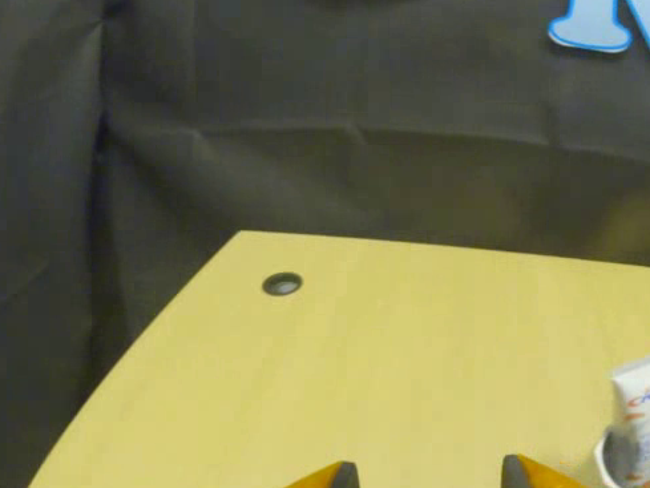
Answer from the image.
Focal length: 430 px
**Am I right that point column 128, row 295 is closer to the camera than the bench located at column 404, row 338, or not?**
Nope

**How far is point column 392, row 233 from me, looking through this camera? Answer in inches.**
Close to 29.3 inches.

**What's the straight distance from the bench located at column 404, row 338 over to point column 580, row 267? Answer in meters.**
About 0.356 meters.

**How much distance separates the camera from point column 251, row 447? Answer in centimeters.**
I'd estimate 35.1 centimeters.

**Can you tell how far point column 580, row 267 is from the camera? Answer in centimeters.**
60.3 centimeters or so.

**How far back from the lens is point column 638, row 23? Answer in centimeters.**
Roughly 44.9 centimeters.

